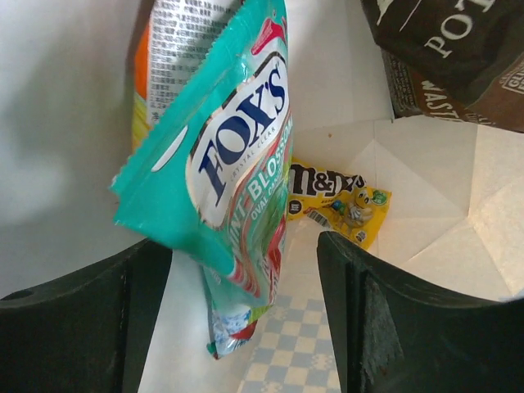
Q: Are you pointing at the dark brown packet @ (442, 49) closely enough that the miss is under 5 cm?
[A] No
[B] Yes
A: [A] No
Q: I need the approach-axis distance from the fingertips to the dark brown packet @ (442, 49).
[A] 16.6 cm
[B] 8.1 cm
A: [B] 8.1 cm
